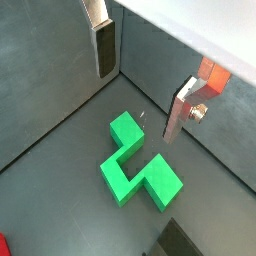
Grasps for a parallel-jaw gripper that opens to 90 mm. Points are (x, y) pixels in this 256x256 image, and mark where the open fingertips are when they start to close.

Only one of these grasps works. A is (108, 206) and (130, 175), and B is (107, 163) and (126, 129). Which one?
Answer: A

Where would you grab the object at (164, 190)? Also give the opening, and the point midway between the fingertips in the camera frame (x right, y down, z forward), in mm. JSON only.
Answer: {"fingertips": [[105, 194], [127, 173]], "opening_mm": 51, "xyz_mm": [-16, 77, 293]}

